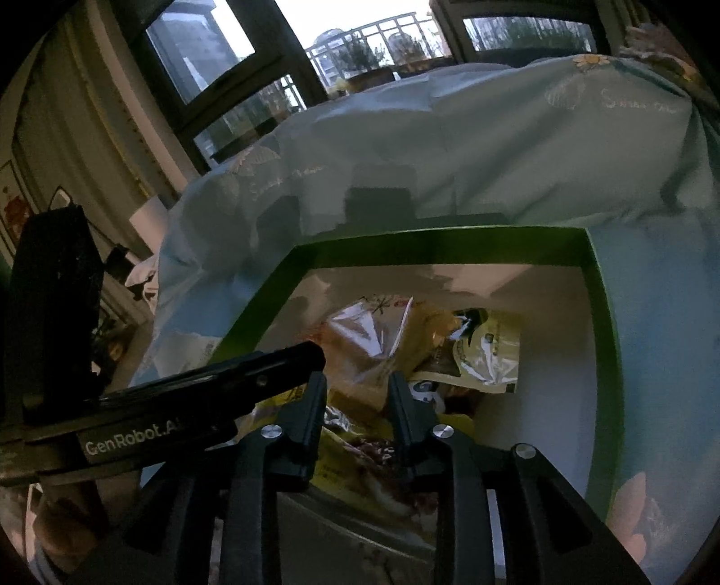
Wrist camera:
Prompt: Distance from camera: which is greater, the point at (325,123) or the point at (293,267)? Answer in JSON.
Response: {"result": "point at (325,123)"}

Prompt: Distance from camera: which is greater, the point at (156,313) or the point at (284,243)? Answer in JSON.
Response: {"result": "point at (156,313)"}

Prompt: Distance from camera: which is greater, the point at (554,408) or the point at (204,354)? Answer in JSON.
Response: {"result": "point at (204,354)"}

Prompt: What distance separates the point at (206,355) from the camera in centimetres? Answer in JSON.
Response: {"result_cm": 24.6}

